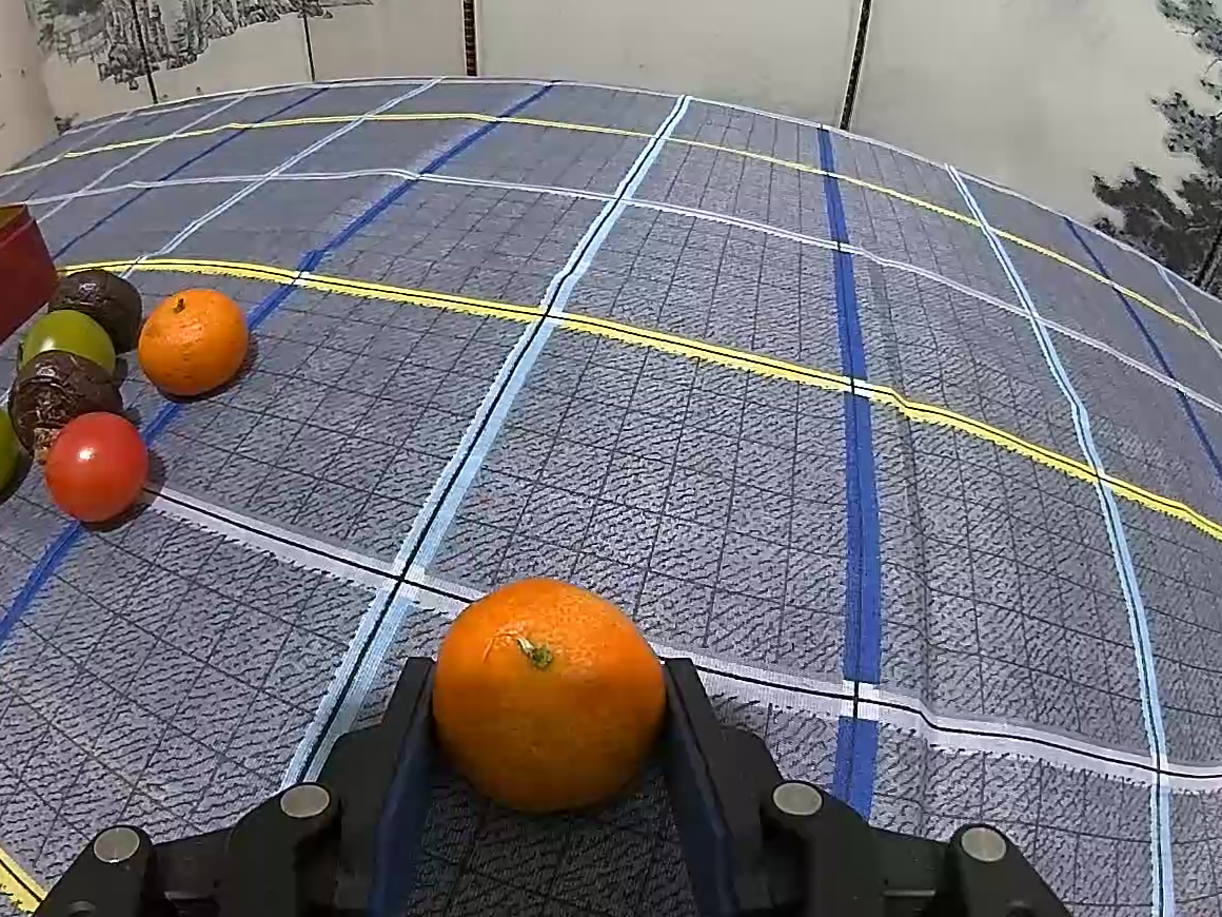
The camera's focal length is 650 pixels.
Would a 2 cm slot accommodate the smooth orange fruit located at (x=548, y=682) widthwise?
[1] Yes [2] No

[2]

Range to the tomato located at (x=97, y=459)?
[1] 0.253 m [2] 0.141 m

[2]

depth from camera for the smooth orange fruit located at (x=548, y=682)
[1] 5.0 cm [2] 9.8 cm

[2]

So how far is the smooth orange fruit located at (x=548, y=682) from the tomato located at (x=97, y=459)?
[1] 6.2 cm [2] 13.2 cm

[2]

